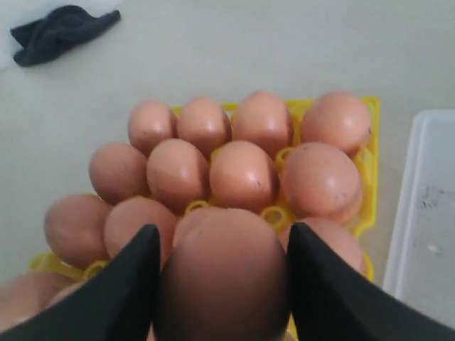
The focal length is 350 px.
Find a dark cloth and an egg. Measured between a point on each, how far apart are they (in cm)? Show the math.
Dark cloth: pixel (60, 28), depth ~ 63.8 cm
Egg: pixel (224, 284), depth ~ 9.7 cm
Difference in the image plane ~ 39.9 cm
Depth difference = 63.8 - 9.7 = 54.1 cm
Total distance = sqrt(difference in the image plane**2 + depth difference**2) = sqrt(39.9**2 + 54.1**2) = 67.2 cm
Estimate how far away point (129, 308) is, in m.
0.085
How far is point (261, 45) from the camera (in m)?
0.448
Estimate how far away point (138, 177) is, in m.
0.246
